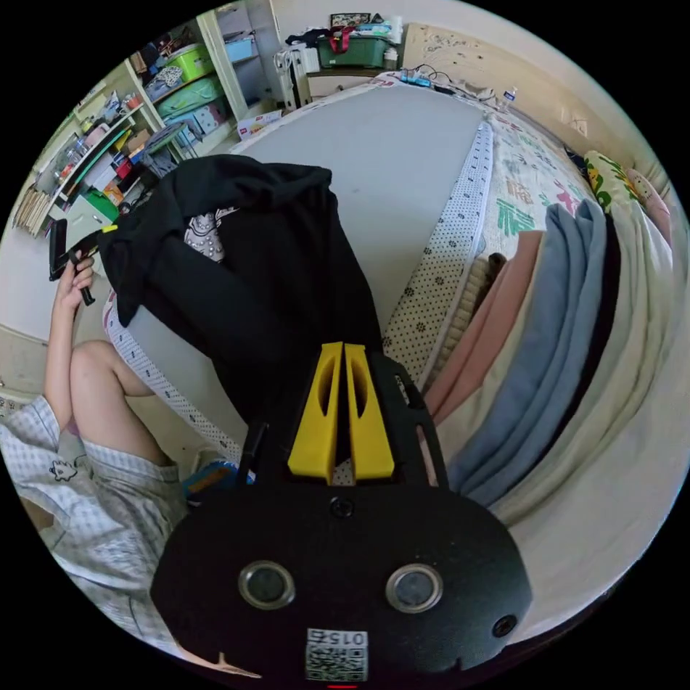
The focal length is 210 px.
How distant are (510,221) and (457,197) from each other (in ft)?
0.40

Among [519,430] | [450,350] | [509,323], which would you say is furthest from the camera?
[450,350]

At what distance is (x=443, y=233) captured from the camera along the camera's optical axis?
0.802 ft

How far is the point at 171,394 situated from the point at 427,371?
33.7cm

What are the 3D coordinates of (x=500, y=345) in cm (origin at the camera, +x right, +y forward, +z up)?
(14.8, 16.4, 0.2)

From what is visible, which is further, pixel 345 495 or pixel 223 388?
pixel 223 388

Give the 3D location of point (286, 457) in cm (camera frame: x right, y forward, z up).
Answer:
(-2.0, 6.1, -3.7)

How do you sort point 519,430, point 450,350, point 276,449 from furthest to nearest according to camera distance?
point 450,350
point 519,430
point 276,449

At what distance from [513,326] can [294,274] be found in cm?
23.5

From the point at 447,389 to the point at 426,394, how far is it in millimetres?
23

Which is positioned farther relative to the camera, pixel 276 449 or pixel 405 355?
pixel 405 355

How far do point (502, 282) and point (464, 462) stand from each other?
18.4 centimetres

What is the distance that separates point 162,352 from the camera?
8.94 inches

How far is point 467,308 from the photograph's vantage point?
0.23m

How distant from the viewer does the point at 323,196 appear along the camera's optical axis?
0.24m

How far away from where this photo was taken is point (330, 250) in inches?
8.86

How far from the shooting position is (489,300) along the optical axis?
0.622 ft

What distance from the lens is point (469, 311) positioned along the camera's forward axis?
0.23 m

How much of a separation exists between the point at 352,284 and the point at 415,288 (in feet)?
0.24

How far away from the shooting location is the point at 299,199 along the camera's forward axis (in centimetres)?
24.4

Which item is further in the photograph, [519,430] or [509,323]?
[509,323]

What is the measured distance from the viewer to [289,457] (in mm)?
61

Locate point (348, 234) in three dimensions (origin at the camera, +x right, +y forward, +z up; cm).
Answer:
(0.4, 24.2, 14.0)
